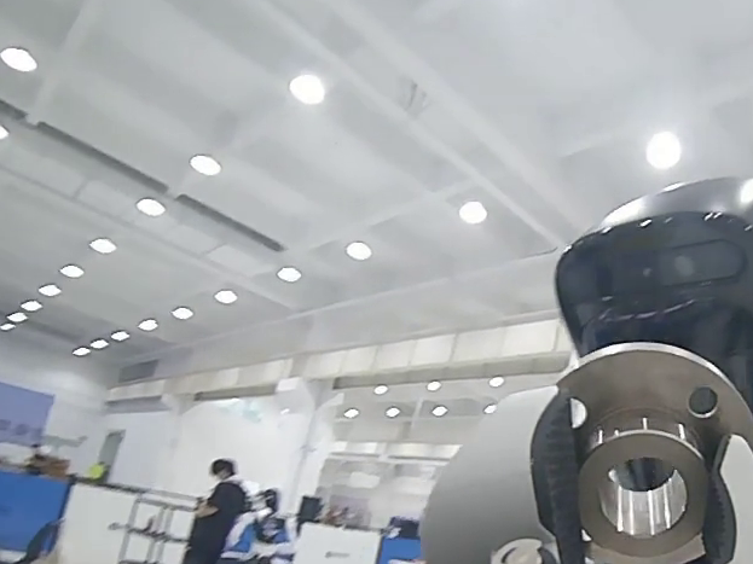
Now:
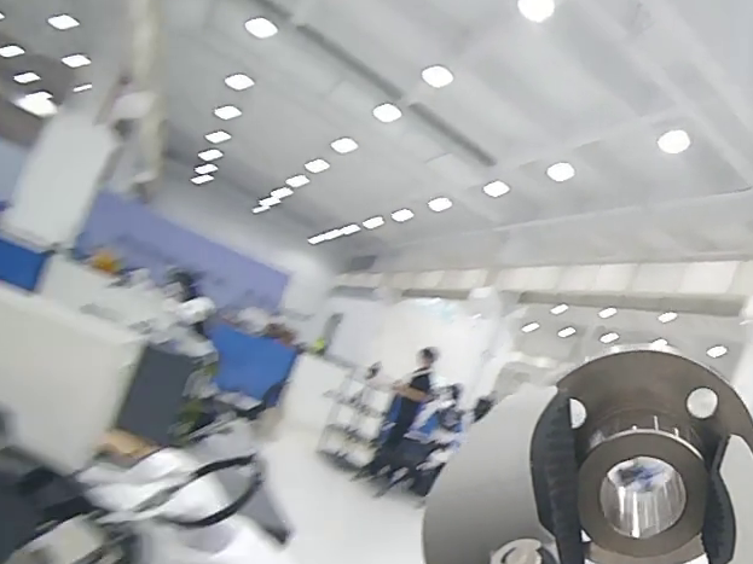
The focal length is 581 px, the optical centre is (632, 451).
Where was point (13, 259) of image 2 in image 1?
out of view
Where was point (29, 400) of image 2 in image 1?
out of view
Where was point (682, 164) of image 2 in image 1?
[483, 233]
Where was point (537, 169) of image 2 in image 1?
[331, 251]
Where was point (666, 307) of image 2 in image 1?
[492, 373]
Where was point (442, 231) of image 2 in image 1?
[234, 324]
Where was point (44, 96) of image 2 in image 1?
out of view
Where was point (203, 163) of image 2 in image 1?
out of view
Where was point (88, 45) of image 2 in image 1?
out of view
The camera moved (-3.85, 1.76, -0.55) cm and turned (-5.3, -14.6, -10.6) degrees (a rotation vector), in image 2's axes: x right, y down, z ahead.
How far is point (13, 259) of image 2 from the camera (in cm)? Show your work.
Match in image 1: out of view, so can't triangulate
Depth ≈ 459.1 cm
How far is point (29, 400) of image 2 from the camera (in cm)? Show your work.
Match in image 1: out of view, so can't triangulate
Depth ≈ 86.9 cm
